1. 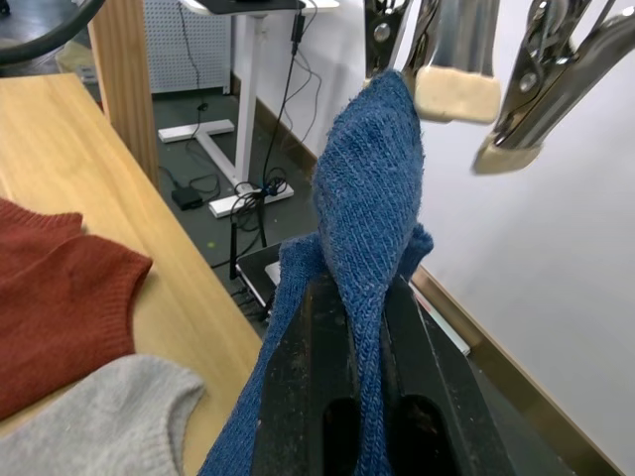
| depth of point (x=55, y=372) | 21.2 centimeters |
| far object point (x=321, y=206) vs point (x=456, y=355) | point (x=321, y=206) |
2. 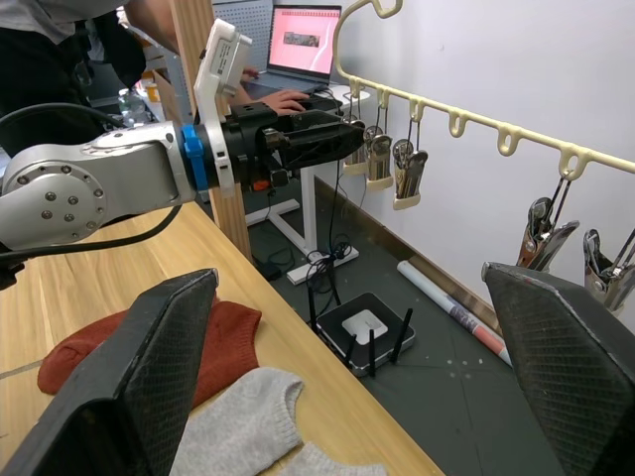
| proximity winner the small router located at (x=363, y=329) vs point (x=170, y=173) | point (x=170, y=173) |
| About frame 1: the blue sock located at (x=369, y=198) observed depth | 8.2 centimeters |
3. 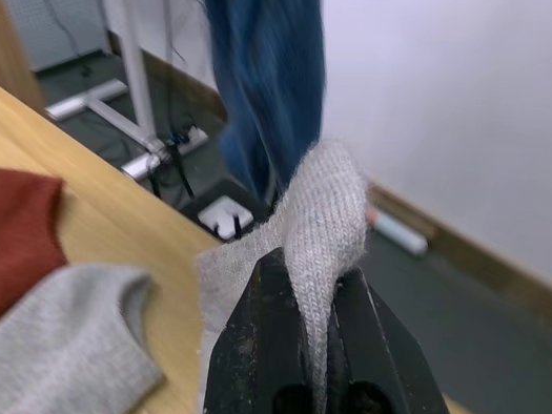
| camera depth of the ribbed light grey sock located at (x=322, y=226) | 7.4 centimeters |
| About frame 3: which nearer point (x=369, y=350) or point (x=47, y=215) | point (x=369, y=350) |
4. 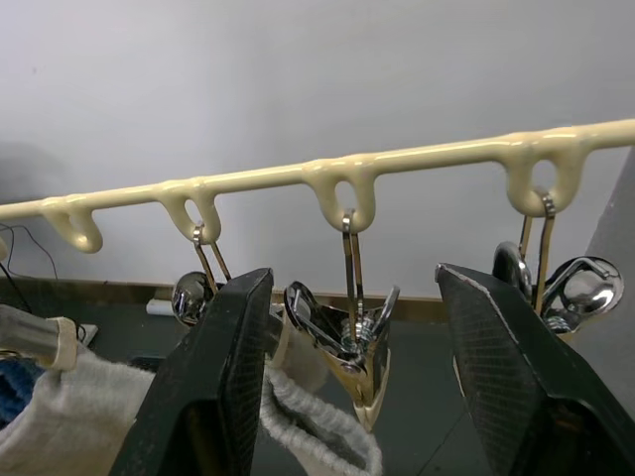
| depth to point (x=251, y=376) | 7.7 centimeters |
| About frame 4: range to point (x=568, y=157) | 11.8 centimeters |
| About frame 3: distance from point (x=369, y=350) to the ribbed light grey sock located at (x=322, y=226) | 2.3 centimeters |
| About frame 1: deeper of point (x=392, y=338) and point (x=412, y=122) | point (x=412, y=122) |
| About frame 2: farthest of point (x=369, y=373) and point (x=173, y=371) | point (x=369, y=373) |
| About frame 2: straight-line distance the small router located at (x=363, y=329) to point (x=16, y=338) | 93.4 centimeters |
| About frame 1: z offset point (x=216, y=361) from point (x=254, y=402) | 14.9 centimeters |
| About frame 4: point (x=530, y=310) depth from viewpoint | 7.4 centimeters |
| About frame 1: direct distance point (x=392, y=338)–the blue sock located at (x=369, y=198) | 3.0 centimeters |
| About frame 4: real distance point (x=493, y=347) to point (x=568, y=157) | 7.7 centimeters |
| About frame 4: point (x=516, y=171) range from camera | 12.6 centimeters |
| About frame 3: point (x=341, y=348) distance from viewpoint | 6.3 centimeters |
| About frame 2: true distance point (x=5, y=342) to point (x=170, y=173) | 38.5 centimeters |
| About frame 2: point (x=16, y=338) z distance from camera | 47.4 centimeters |
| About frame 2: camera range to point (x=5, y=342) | 46.9 centimeters |
